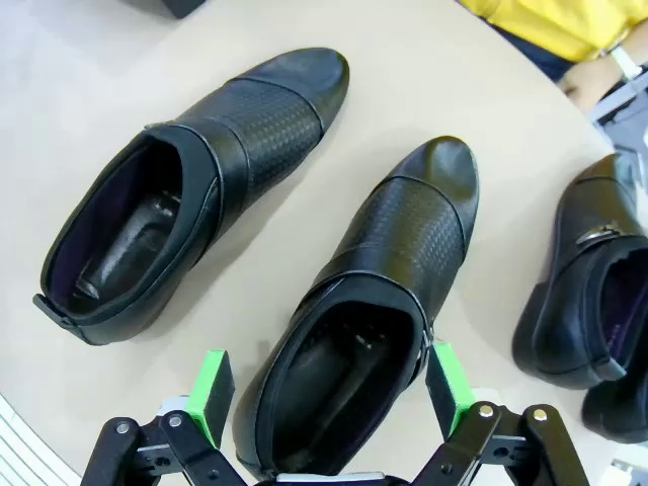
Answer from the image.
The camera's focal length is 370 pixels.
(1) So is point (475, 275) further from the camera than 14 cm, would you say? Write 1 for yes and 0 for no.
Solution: 1
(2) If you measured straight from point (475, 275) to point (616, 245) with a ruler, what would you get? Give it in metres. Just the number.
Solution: 0.120
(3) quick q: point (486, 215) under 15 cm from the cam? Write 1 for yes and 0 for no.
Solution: 0
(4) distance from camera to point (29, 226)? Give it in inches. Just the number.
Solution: 9.1
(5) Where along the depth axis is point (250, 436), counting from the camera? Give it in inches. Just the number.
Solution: 6.4
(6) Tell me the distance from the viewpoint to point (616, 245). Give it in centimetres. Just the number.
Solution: 21.3
